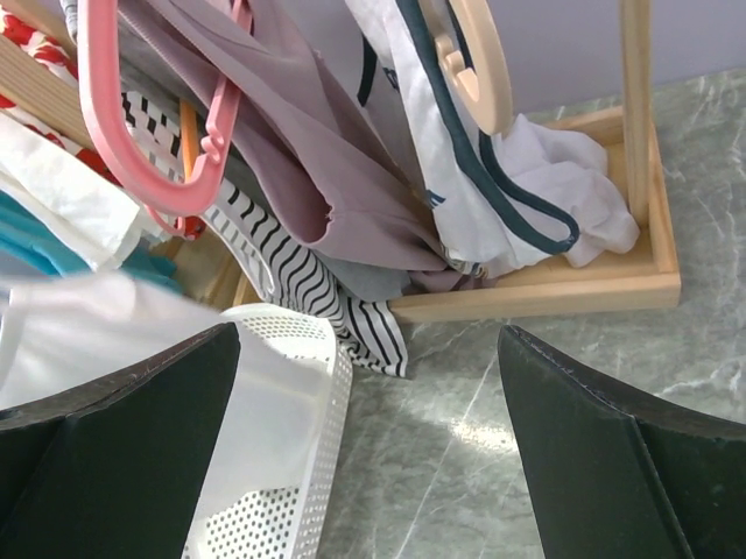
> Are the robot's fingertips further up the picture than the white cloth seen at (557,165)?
no
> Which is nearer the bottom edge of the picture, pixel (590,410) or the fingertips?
pixel (590,410)
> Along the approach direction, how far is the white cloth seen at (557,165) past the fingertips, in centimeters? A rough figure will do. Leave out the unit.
35
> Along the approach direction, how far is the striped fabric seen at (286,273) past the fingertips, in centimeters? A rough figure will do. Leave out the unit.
20
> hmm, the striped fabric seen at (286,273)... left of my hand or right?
left
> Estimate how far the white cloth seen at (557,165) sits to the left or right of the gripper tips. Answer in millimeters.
right 202
